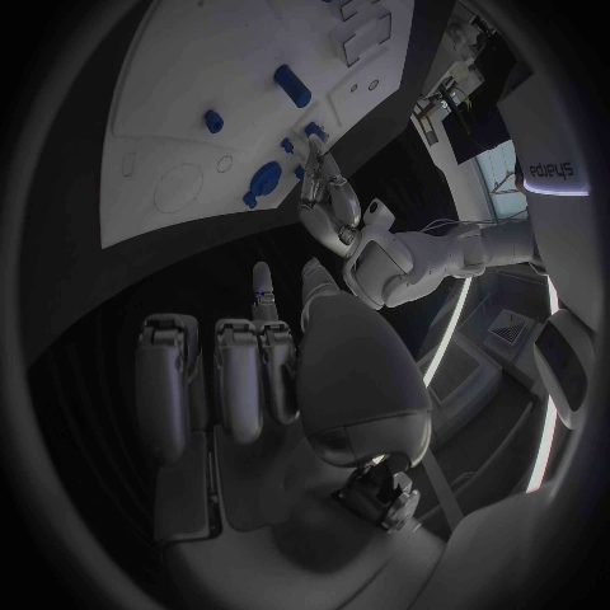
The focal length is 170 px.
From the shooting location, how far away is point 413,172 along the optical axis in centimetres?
113.2

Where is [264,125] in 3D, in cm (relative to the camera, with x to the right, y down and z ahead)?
(-4.2, -16.5, 15.1)

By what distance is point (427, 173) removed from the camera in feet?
3.78

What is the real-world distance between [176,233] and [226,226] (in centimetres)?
13.0

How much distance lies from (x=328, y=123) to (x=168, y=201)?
0.27 meters

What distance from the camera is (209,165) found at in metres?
0.16

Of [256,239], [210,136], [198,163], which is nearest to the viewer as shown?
[210,136]

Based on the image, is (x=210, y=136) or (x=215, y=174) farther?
(x=215, y=174)

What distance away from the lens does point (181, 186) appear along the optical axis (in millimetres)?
150

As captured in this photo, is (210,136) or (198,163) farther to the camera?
(198,163)

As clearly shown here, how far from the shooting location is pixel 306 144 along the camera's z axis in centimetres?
26.2

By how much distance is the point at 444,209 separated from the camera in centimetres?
121.0

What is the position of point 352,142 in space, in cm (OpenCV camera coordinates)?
(13.9, -35.3, 37.3)

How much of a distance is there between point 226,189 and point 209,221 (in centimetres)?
6.3

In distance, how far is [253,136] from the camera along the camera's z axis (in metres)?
0.16

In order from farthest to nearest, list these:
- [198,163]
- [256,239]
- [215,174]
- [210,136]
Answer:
[256,239]
[215,174]
[198,163]
[210,136]

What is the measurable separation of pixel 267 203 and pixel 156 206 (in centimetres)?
27.3

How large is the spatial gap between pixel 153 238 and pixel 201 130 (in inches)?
5.64

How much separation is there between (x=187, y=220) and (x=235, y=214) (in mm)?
119

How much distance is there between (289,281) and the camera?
882 mm

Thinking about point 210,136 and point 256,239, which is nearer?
point 210,136

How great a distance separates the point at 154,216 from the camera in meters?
0.15

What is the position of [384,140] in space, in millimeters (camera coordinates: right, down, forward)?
(313, -497, 486)
